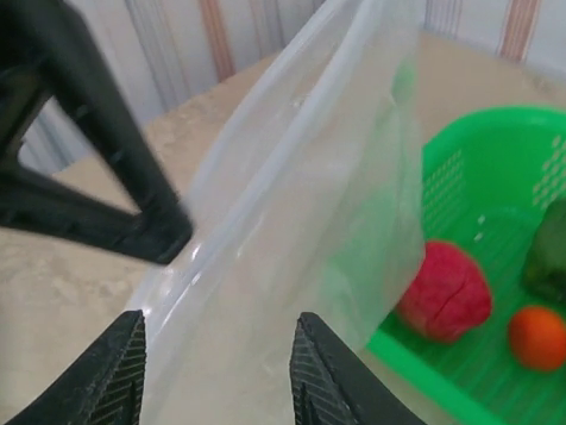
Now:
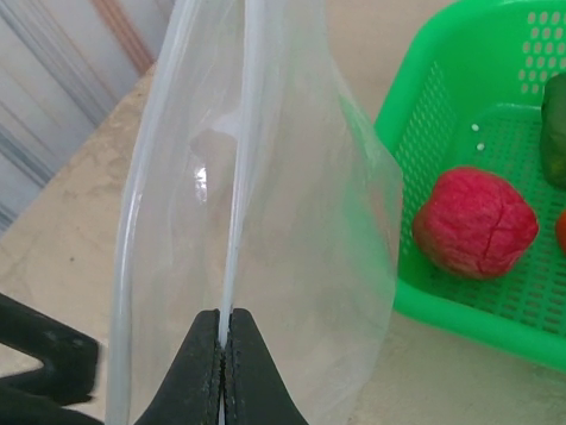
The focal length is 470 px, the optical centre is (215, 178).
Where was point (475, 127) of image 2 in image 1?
[481, 219]
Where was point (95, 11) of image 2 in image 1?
[200, 16]
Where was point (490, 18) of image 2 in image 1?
[520, 130]
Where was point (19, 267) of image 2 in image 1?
hidden
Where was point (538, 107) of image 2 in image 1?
[540, 221]
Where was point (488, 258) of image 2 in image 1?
[437, 320]
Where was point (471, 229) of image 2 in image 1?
[431, 291]
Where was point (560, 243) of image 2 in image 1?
[508, 335]
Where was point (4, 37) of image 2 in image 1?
[119, 13]
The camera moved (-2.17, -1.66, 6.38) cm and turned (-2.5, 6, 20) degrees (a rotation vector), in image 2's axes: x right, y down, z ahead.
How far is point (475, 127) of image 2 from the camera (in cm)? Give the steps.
Same point in image 1: (481, 219)
Lens distortion: small
With the camera's turn undone = (481, 219) rotated by (2.5, -6, -20) degrees = (415, 117)
Parallax in x = 415 - 475 = -60 px
Pixels from centre = 415 - 215 = 200 px
Depth = (focal length · move right - pixels from centre · move ahead) / parallax = (470 · (-2.17) - 200 · 6.38) / (-60) = (-1019.9 - 1276) / (-60) = -2295.9 / (-60) = 38.3 cm
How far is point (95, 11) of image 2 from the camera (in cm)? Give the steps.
Same point in image 1: (200, 16)
Lens distortion: small
With the camera's turn undone = (200, 16) rotated by (2.5, -6, -20) degrees = (91, 15)
Parallax in x = 91 - 95 = -4 px, too small to triangulate
Depth by eye ≈ 62.1 cm
